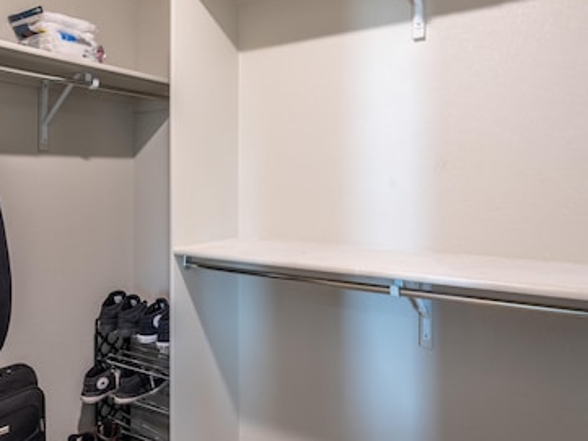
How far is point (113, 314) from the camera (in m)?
2.06
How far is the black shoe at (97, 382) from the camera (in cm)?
199.0
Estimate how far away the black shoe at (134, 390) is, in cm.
193.7
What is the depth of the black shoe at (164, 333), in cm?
189.2
